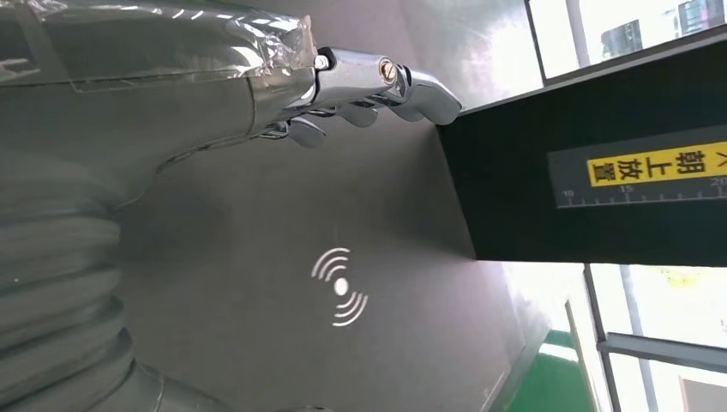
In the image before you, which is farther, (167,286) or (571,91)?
(571,91)

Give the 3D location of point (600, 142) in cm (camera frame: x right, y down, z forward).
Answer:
(16.7, -4.3, 26.0)

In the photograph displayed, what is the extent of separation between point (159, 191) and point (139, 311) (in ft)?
0.180

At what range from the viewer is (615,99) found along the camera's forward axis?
0.244 metres

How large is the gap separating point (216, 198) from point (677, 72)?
276 mm

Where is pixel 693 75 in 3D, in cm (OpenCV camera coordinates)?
(19.1, -7.4, 21.3)

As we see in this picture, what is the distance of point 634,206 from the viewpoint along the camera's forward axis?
0.855 feet

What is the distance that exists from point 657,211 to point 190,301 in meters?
0.299

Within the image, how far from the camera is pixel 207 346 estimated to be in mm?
185

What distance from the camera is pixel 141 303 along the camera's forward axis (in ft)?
0.538

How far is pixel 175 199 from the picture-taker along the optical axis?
0.588 feet

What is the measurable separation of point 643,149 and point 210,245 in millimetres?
277

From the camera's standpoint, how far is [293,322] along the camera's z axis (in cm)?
22.5

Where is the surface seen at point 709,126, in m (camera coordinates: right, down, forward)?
(0.204, -0.045, 0.216)

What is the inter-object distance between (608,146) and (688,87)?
0.054m

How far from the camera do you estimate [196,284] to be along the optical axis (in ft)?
0.603

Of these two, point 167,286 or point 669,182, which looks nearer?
point 167,286

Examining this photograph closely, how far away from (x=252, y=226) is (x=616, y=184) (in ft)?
0.826

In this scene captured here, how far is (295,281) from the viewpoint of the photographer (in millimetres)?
229

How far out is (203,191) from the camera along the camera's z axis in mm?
190
